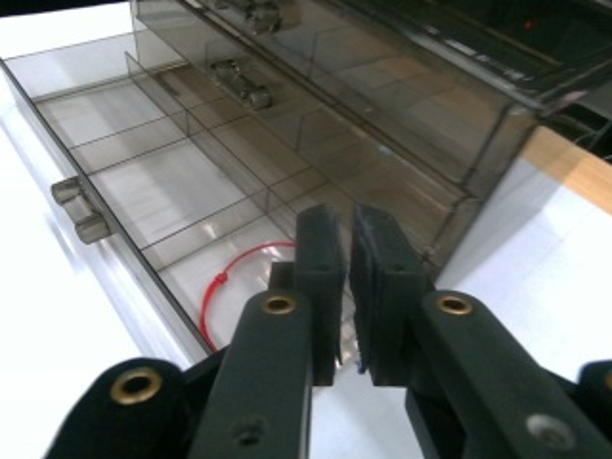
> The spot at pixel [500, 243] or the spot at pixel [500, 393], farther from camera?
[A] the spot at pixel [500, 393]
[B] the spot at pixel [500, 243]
[B] the spot at pixel [500, 243]
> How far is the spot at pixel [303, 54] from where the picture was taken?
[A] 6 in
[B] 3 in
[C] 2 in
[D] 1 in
[A] 6 in
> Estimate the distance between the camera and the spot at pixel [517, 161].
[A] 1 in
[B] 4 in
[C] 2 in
[B] 4 in
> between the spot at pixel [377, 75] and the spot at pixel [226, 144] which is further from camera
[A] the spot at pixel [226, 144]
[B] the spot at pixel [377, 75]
[A] the spot at pixel [226, 144]
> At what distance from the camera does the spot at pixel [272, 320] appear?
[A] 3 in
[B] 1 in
[A] 3 in
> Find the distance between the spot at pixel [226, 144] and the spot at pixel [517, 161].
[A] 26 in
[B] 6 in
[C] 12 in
[B] 6 in
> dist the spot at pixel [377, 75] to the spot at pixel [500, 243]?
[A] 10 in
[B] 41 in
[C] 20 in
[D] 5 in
[D] 5 in
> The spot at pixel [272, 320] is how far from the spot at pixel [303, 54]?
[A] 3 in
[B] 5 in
[B] 5 in
